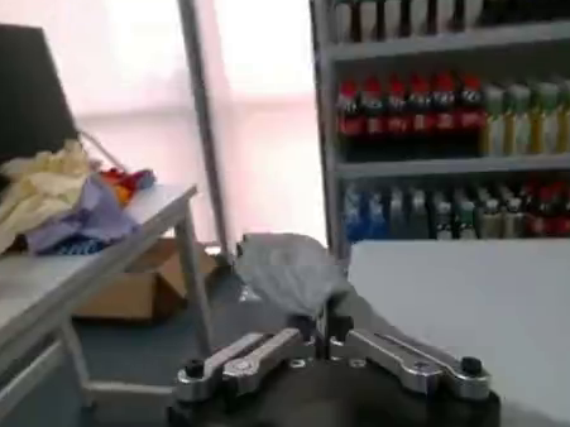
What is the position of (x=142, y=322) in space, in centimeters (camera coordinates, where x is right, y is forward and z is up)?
(-63.7, 186.8, -49.0)

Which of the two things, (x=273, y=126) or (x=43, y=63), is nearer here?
(x=43, y=63)

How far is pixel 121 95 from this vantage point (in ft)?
6.803

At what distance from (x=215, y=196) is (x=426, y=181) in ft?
3.495

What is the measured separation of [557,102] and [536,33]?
209mm

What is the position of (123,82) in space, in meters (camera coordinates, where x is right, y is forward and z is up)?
(-0.785, 2.050, 0.635)

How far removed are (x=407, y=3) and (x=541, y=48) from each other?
58.0cm

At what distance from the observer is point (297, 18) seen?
1802mm

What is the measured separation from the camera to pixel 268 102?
195.0 centimetres

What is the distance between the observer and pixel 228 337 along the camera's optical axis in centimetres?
170.1

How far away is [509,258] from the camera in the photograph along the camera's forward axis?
1.780 feet

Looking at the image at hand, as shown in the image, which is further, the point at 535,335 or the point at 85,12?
the point at 85,12

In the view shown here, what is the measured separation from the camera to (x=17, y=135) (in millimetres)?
908

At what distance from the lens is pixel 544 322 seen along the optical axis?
1.348 ft

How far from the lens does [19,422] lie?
1.383 meters

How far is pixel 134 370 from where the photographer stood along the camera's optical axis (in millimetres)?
1570

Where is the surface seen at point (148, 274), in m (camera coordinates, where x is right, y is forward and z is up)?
(-0.585, 1.801, -0.265)

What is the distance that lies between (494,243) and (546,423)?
1.073ft

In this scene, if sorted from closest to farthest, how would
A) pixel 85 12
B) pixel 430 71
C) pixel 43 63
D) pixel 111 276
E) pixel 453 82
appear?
pixel 111 276 < pixel 43 63 < pixel 453 82 < pixel 430 71 < pixel 85 12

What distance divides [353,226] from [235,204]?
899 millimetres

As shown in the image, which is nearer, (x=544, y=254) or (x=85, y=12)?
(x=544, y=254)

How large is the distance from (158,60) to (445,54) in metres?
1.285

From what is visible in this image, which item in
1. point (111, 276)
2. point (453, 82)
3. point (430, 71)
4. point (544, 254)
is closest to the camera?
point (544, 254)
